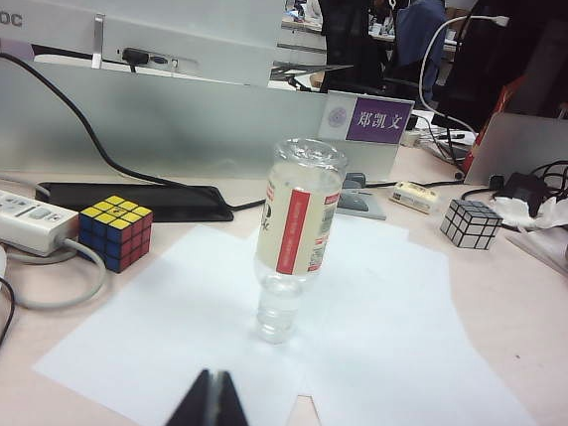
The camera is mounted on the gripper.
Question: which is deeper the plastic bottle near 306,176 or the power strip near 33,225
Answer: The power strip, by depth.

